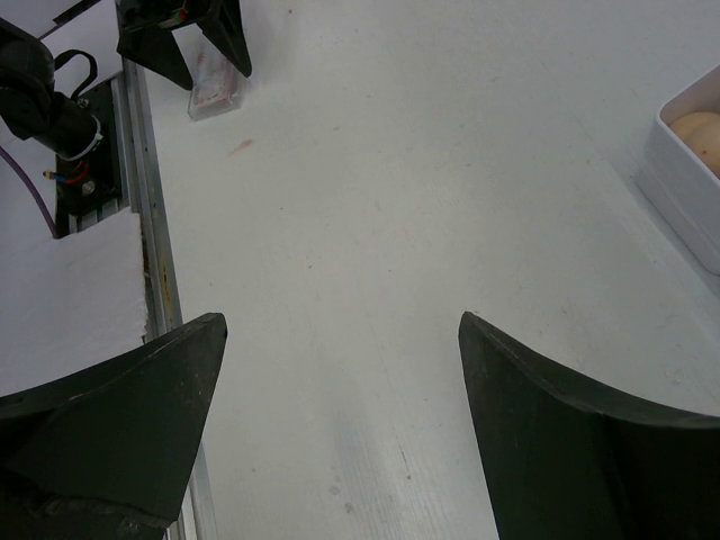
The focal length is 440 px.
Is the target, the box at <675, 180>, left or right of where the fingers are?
Right
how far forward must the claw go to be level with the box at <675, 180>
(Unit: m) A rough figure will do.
Approximately 0.13 m
